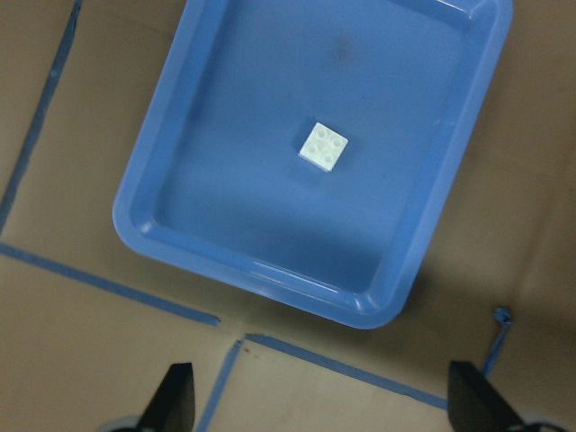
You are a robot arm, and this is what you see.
forward reach from the jaw tips to the white block - 235 mm
the white block sideways distance from gripper - right 20 mm
